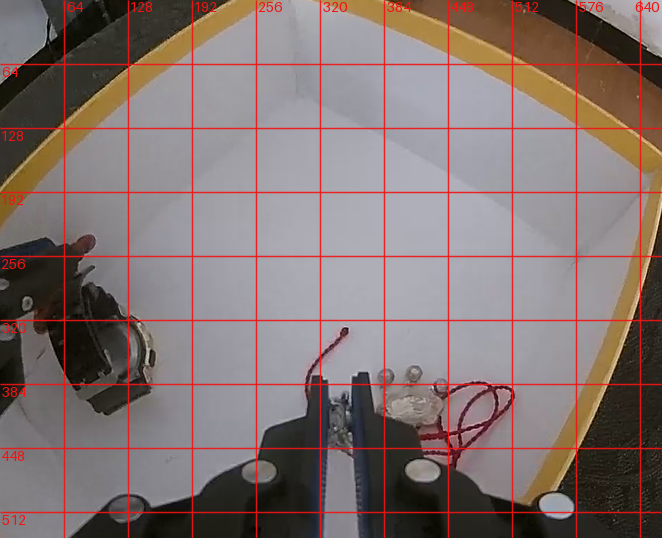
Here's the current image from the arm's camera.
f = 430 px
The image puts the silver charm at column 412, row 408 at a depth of 20.4 cm.
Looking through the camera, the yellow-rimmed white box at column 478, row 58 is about 19.0 cm away.
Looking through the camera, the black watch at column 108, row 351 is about 18.2 cm away.
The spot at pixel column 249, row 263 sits 24.7 cm from the camera.
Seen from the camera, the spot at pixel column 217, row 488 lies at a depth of 7.1 cm.
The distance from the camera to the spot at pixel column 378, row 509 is 7.0 cm.
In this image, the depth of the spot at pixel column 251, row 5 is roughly 21.2 cm.
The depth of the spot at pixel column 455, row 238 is 25.3 cm.
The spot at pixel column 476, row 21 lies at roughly 110.9 cm from the camera.
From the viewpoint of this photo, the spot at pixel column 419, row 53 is 21.1 cm away.
